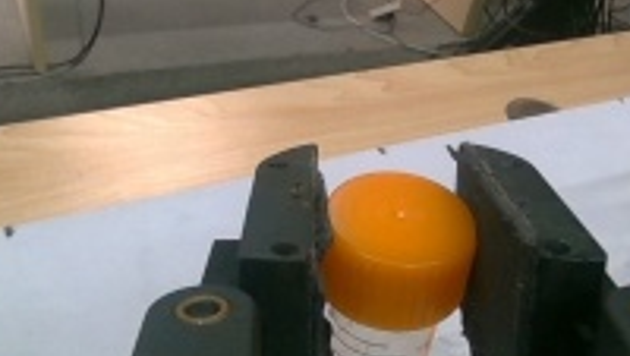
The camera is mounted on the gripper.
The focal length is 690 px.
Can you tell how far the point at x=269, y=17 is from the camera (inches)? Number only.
74.4
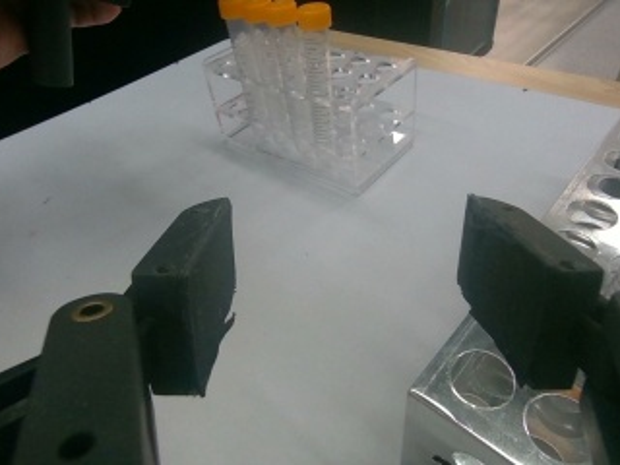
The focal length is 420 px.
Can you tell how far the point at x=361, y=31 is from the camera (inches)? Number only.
55.0
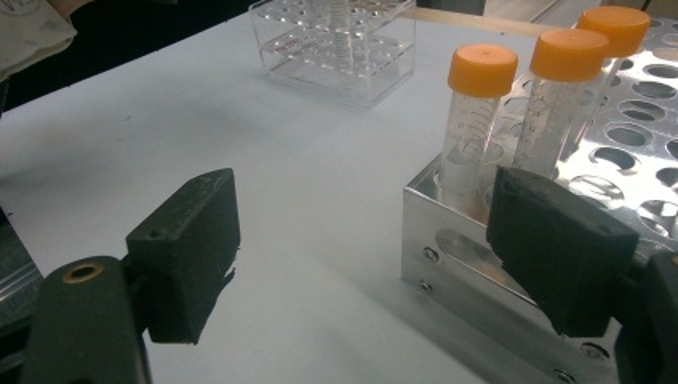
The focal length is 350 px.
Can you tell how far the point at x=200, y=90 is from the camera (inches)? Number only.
15.7
